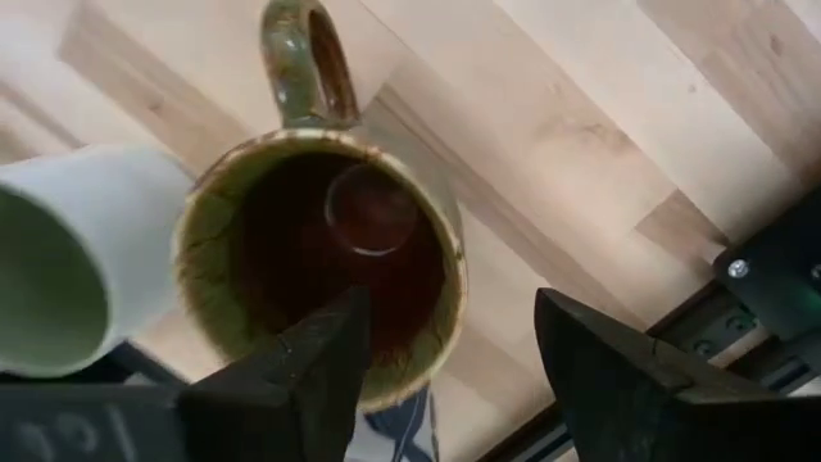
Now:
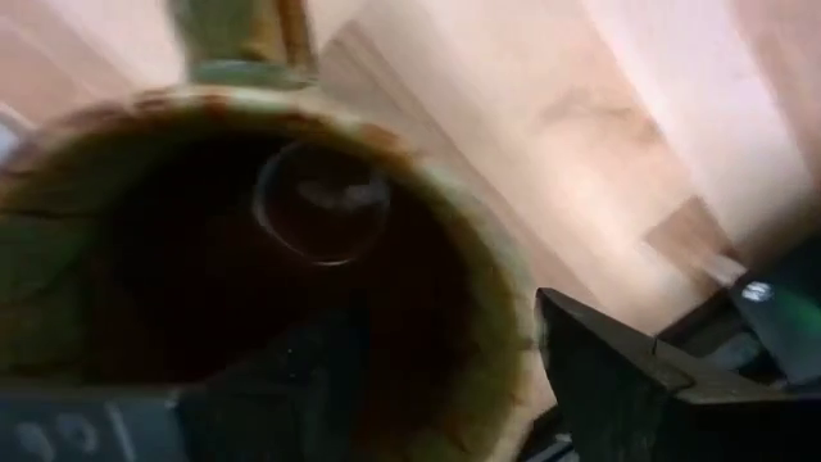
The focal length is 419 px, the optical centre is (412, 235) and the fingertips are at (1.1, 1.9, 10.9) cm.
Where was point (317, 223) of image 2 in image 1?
[369, 224]
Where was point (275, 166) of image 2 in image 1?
[339, 184]
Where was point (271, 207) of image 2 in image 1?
[338, 213]
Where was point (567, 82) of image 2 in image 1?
[546, 110]
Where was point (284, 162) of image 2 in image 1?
[344, 179]
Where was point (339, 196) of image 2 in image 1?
[383, 204]
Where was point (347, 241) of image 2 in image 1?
[390, 236]
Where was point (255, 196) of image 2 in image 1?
[328, 206]
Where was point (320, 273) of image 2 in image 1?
[372, 261]
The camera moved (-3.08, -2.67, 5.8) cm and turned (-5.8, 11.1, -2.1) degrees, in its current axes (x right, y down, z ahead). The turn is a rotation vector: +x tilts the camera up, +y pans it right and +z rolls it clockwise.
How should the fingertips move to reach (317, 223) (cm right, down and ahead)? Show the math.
Same point in image 1: (369, 224)
Lens distortion: small
Corrected for the turn = (369, 224) rotated by (5.8, -11.1, 2.1) degrees = (285, 177)
Disparity in y = 177 - 223 = -46 px
Pixels from centre = 177 - 235 = -58 px
Depth = (focal length * move down - pixels from centre * move ahead) / disparity = (419 * (-2.67) - (-58) * 5.8) / (-46) = (-1118.73 - (-336.4)) / (-46) = -782.33 / (-46) = 17.0 cm
Right of the camera = (x - centre x) * depth / focal length = (317 - 412) * 17.0 / 419 = -3.9 cm
Down from the camera = (y - centre y) * depth / focal length = (223 - 235) * 17.0 / 419 = -0.5 cm
Offset = (right, down, depth) - fingertips = (-3.9, -0.5, 17.0) - (1.1, 1.9, 10.9) = (-5.0, -2.4, 6.1) cm
Would closing now pinch that exact spot? no
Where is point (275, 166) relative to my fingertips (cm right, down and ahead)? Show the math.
Same point in image 1: (339, 184)
Lens distortion: small
Corrected for the turn = (339, 184) rotated by (5.8, -11.1, 2.1) degrees = (252, 132)
Disparity in y = 132 - 166 = -34 px
Pixels from centre = 132 - 235 = -103 px
Depth = (focal length * move down - pixels from centre * move ahead) / disparity = (419 * (-2.67) - (-103) * 5.8) / (-34) = (-1118.73 - (-597.4)) / (-34) = -521.33 / (-34) = 15.3 cm
Right of the camera = (x - centre x) * depth / focal length = (275 - 412) * 15.3 / 419 = -5.0 cm
Down from the camera = (y - centre y) * depth / focal length = (166 - 235) * 15.3 / 419 = -2.5 cm
Offset = (right, down, depth) - fingertips = (-5.0, -2.5, 15.3) - (1.1, 1.9, 10.9) = (-6.1, -4.4, 4.4) cm
Would closing now pinch that exact spot? no
